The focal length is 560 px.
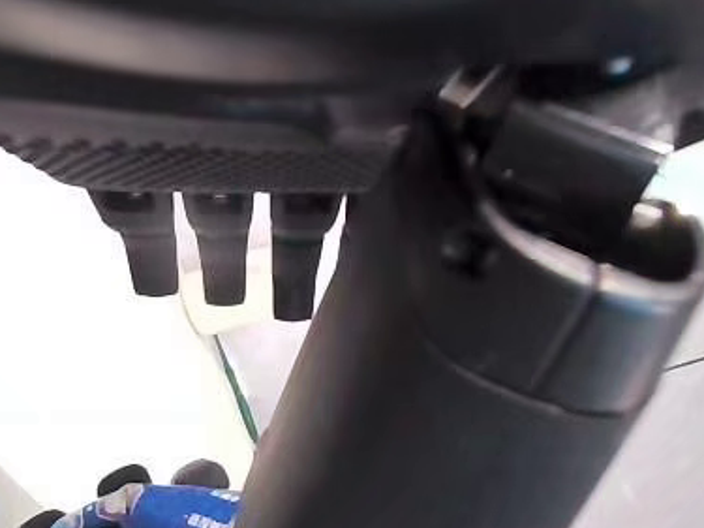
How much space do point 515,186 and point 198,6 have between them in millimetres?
30

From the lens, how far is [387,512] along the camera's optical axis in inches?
2.33

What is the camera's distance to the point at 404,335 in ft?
0.183

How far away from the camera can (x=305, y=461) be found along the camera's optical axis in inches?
2.58

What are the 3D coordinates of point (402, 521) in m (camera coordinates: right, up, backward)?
(0.006, -0.028, -0.059)

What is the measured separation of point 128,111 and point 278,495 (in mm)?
48

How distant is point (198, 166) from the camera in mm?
69

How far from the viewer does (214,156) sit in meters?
0.066

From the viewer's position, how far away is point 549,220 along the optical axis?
53mm

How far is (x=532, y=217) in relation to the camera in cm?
5.3

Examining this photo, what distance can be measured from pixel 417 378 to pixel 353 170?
0.025 metres

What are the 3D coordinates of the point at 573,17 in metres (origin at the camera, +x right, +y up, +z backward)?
(0.016, 0.018, -0.047)

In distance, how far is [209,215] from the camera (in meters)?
0.129

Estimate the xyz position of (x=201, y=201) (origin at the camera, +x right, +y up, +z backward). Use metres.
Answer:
(-0.033, 0.013, -0.122)

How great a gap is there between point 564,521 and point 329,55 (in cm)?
5.2

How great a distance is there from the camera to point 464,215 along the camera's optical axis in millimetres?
53

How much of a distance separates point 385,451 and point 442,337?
1.4 cm
